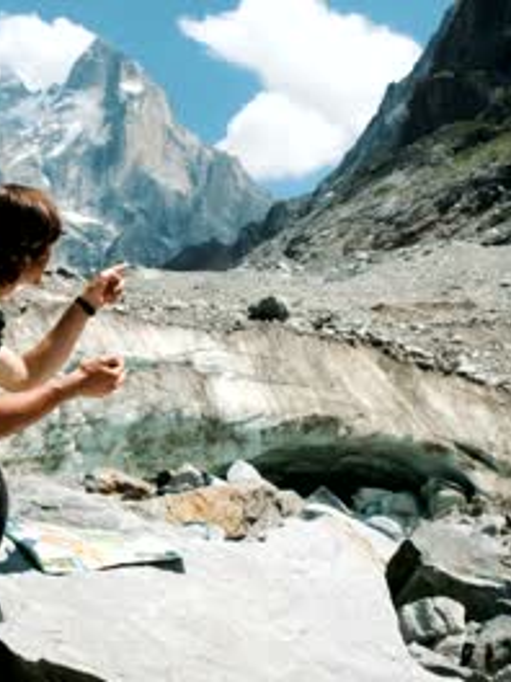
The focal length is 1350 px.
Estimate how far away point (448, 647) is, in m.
9.008
